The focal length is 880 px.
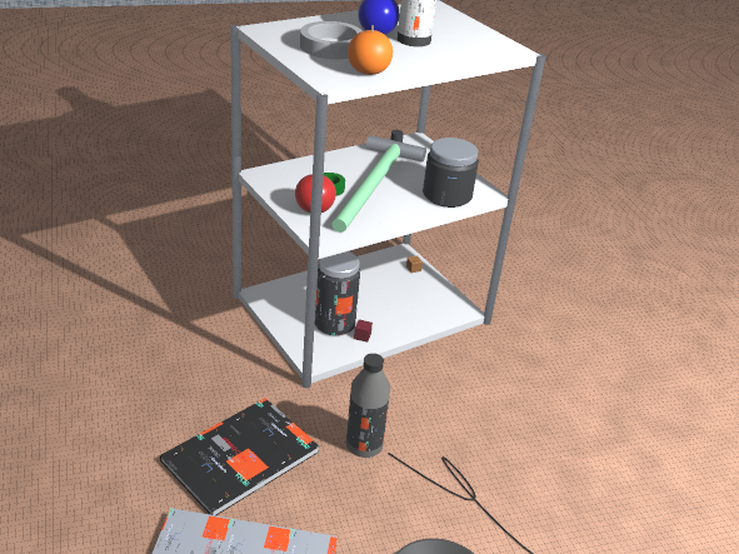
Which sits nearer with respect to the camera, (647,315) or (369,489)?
(369,489)

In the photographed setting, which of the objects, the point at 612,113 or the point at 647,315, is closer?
the point at 647,315

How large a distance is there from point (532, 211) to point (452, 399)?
696mm

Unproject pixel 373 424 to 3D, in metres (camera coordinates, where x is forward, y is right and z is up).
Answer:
(1.359, 0.006, -0.228)

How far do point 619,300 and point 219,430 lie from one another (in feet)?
2.873

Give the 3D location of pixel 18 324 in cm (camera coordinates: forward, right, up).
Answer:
(159.1, -64.3, -8.7)

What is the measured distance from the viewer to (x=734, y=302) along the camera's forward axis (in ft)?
6.030

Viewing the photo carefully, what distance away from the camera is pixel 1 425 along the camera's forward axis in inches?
54.65

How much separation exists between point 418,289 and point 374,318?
5.30 inches

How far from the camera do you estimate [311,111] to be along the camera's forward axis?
2.417 meters

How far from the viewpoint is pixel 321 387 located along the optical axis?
1.525 meters

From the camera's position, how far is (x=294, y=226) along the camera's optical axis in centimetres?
141.8

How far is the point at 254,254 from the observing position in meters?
1.835

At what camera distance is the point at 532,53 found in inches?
55.23

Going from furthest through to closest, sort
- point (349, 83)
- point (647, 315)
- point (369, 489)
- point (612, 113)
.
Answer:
point (612, 113)
point (647, 315)
point (369, 489)
point (349, 83)

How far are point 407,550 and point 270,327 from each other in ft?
1.758

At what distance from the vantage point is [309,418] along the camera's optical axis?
146.1 centimetres

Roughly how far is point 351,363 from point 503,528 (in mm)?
405

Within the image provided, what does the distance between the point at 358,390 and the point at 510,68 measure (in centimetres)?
55.5

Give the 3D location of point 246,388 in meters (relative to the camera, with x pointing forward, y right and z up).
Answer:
(1.506, -0.211, -0.191)

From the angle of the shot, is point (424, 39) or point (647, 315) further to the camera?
point (647, 315)

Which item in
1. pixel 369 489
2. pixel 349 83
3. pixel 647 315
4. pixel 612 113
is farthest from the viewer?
pixel 612 113

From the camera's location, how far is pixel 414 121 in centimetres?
241.6
